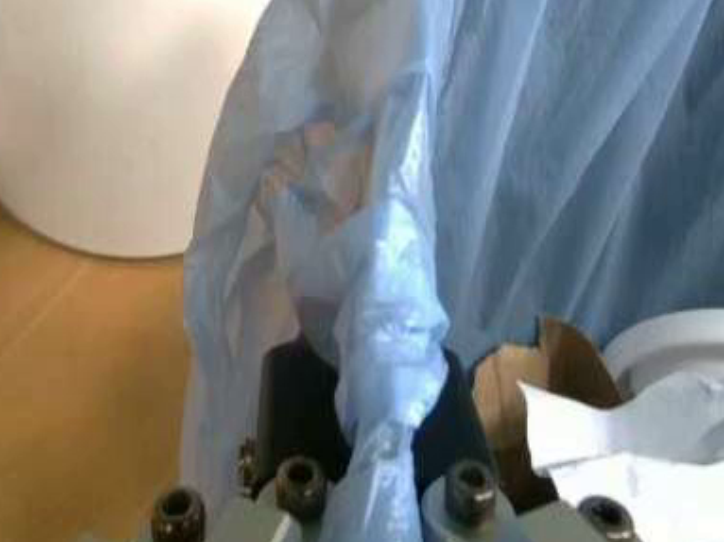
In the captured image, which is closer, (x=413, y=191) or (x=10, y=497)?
(x=413, y=191)

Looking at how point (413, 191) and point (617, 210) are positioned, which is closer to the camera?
point (413, 191)

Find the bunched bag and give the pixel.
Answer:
[371,384]

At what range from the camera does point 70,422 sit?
412 millimetres

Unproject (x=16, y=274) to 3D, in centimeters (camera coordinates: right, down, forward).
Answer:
(-27.2, 0.2, 45.6)

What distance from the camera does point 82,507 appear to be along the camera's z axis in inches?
15.24

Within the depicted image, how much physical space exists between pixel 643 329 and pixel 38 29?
1.082ft

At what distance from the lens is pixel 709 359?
20.1cm

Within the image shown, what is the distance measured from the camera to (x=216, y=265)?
146mm

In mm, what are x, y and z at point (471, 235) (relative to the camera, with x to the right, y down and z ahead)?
(35, -8, 205)

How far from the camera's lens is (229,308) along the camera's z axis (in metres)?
0.145

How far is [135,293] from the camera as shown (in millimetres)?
464

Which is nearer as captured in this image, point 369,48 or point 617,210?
point 369,48

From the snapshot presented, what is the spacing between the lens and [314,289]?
0.115 metres

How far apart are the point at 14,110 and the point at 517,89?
0.342 m

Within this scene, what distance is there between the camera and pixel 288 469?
9.7cm

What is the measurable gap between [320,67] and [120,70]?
0.274 m

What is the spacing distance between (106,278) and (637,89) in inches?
15.47
